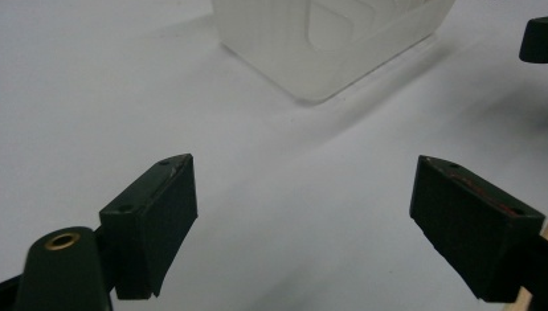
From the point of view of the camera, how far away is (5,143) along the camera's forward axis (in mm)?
189

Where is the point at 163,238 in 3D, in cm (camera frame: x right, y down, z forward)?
(-2.9, 2.2, 7.5)

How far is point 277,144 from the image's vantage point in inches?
7.89

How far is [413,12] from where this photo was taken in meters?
0.227

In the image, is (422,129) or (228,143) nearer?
(228,143)

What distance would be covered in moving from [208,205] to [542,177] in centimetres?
22.6

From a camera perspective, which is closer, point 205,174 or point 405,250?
point 405,250

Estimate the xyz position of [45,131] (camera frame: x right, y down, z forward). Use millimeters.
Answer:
(-157, -16, 197)

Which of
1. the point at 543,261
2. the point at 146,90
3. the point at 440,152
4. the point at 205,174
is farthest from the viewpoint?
the point at 146,90

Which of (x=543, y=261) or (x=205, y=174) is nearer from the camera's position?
(x=543, y=261)

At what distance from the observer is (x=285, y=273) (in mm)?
147

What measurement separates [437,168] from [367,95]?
16.5 centimetres

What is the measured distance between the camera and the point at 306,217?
6.56 inches

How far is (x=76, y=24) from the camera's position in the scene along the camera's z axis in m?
0.283

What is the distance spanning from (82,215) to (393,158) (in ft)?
0.644

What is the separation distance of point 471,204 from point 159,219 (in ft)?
0.261

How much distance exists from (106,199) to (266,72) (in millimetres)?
151

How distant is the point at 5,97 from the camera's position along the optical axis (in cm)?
21.6

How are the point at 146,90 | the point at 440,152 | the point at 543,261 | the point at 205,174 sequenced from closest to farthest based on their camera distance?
1. the point at 543,261
2. the point at 205,174
3. the point at 440,152
4. the point at 146,90

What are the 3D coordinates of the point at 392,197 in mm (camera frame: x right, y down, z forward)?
(74, 26, 179)

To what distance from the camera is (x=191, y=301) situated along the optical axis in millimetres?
137

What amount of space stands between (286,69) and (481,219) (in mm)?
171

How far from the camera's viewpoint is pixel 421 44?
0.297 metres
